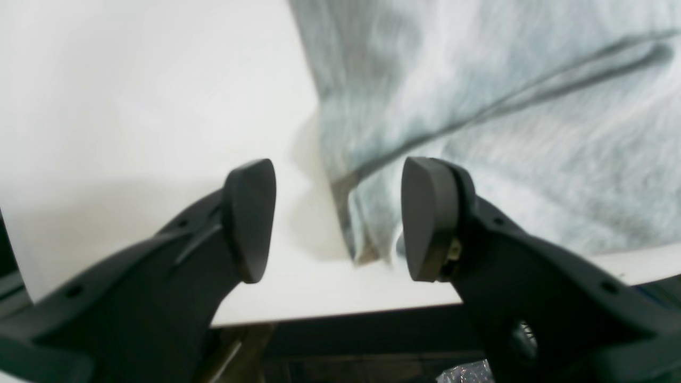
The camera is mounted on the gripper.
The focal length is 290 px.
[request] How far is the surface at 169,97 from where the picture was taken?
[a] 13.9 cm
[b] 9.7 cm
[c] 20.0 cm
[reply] [c] 20.0 cm
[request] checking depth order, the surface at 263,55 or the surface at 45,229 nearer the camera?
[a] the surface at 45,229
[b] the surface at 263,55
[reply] [b] the surface at 263,55
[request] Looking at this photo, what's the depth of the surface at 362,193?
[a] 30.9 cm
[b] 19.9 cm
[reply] [b] 19.9 cm
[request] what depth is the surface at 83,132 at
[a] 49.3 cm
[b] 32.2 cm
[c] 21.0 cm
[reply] [c] 21.0 cm
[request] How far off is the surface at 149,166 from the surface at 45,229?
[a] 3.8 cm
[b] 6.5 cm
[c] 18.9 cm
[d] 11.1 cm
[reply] [d] 11.1 cm
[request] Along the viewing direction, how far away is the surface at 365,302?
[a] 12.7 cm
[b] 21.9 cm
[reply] [b] 21.9 cm
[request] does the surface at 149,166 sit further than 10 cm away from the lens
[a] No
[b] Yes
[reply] [b] Yes
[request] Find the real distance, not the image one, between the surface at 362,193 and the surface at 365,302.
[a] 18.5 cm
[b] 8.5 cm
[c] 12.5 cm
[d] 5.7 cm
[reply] [b] 8.5 cm
